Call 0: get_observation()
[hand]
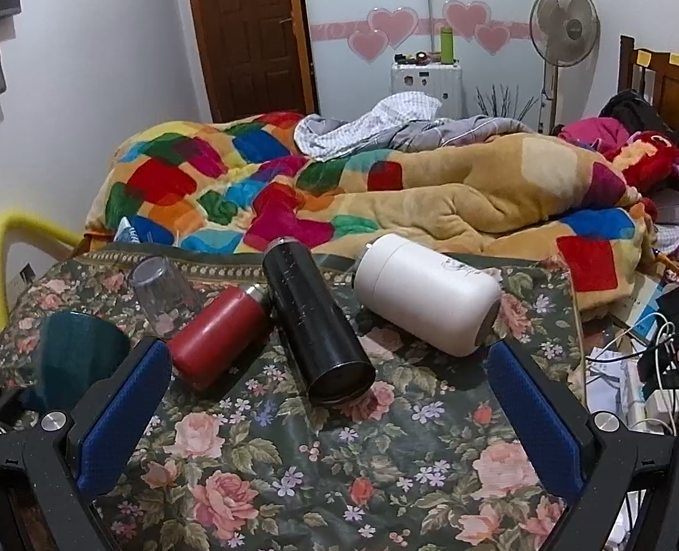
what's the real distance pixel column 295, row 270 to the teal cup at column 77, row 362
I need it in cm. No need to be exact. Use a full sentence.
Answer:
The distance from pixel column 295, row 270 to the teal cup at column 77, row 362 is 24 cm.
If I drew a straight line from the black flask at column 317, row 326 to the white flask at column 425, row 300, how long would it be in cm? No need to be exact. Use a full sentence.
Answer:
The distance of the black flask at column 317, row 326 from the white flask at column 425, row 300 is about 10 cm.
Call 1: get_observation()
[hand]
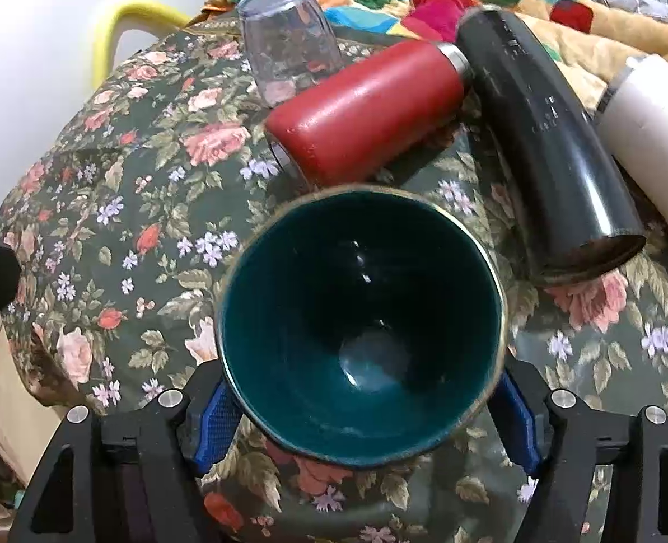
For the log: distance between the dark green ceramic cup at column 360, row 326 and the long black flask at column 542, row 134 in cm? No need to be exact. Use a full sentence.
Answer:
The segment joining the dark green ceramic cup at column 360, row 326 and the long black flask at column 542, row 134 has a length of 12 cm.
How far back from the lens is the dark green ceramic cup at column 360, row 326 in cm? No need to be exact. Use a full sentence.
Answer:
By my estimate, the dark green ceramic cup at column 360, row 326 is 12 cm from the camera.
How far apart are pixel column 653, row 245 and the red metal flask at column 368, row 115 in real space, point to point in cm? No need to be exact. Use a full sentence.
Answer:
The direct distance between pixel column 653, row 245 and the red metal flask at column 368, row 115 works out to 19 cm.
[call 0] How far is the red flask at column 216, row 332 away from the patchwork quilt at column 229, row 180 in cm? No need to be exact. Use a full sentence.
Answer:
distance from the red flask at column 216, row 332 to the patchwork quilt at column 229, row 180 is roughly 67 cm
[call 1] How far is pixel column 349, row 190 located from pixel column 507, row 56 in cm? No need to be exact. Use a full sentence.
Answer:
Pixel column 349, row 190 and pixel column 507, row 56 sit about 15 cm from each other.
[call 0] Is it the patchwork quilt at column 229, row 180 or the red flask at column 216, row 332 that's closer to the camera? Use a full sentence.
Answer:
Of the patchwork quilt at column 229, row 180 and the red flask at column 216, row 332, the shallower in depth is the red flask.
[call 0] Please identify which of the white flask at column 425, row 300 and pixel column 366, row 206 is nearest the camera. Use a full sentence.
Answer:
Of the two, the white flask at column 425, row 300 and pixel column 366, row 206, the one nearest the camera is the white flask at column 425, row 300.
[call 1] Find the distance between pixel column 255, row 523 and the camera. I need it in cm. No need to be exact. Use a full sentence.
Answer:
The camera sees pixel column 255, row 523 at a depth of 13 cm.
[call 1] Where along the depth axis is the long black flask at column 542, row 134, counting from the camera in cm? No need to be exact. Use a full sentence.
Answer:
From the lens, the long black flask at column 542, row 134 is about 13 cm away.
